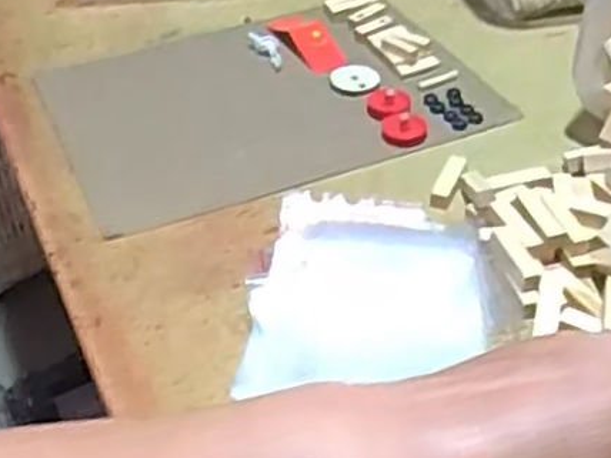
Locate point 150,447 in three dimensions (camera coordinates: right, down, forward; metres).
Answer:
(-0.048, 0.068, 0.287)

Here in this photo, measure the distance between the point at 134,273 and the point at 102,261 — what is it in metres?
0.024

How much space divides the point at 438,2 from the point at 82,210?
364 millimetres

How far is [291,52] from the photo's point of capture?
0.712 meters

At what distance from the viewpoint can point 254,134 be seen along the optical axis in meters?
0.649

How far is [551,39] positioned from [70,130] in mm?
368

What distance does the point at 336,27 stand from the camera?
2.468 feet

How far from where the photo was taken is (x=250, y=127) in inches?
25.79

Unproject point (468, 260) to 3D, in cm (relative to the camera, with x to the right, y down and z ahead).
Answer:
(8.7, 1.7, 50.1)

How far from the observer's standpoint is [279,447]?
281 mm

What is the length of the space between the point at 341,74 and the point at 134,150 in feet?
0.529

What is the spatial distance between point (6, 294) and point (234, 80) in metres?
1.109

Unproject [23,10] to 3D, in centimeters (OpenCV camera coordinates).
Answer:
(-24.4, -18.9, 80.4)

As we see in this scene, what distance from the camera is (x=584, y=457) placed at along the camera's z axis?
276 mm

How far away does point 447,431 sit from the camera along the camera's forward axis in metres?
0.283

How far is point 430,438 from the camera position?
0.282 m

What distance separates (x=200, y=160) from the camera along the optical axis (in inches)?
24.70

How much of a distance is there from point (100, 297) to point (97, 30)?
345 mm
